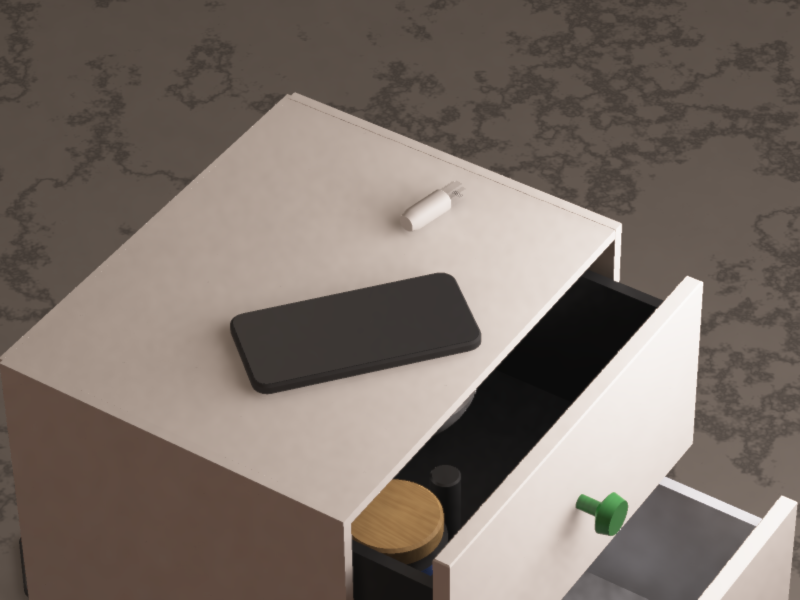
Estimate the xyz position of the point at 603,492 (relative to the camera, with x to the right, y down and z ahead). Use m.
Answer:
(0.128, 0.121, 2.091)

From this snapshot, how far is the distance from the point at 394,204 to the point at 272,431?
223 millimetres

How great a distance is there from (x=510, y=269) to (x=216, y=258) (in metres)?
0.187

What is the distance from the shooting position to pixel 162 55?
10.830 ft

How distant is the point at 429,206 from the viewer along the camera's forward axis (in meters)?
2.128

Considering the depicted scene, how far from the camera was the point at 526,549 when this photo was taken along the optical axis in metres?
2.013

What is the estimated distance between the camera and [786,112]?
3221 millimetres

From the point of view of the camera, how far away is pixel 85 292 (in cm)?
209.0

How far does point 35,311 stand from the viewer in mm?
3017

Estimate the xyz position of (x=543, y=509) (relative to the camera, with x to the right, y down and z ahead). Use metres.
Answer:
(0.087, 0.127, 2.013)

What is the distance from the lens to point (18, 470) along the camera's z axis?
2.099 meters

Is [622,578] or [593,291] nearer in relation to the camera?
[593,291]

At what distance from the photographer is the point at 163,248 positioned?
2.121 meters

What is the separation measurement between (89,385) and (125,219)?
3.596ft

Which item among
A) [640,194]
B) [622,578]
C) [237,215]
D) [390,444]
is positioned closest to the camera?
[390,444]

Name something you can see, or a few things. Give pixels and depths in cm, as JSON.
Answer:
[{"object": "plug", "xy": [432, 206], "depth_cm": 212.9}, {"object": "cylinder", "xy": [448, 495], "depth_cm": 210.9}]

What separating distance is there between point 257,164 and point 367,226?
0.097 m

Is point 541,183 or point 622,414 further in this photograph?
point 541,183
